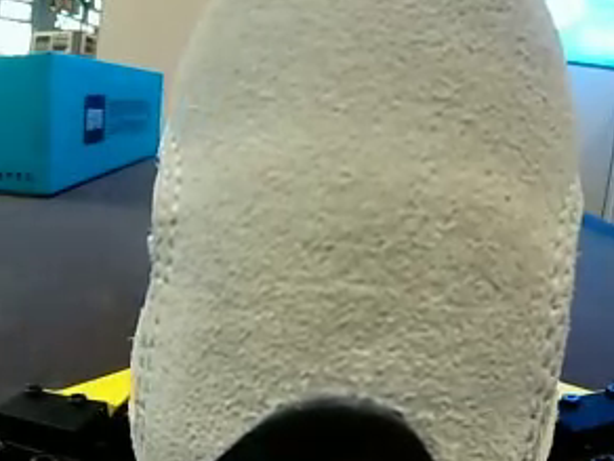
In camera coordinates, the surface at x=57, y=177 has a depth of 39.8 cm.
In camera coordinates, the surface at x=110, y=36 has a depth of 239.5 cm.
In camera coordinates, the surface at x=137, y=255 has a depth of 27.5 cm.
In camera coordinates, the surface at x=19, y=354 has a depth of 14.9 cm.
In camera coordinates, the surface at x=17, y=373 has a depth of 13.7 cm.
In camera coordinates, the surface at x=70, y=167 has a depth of 42.4 cm.
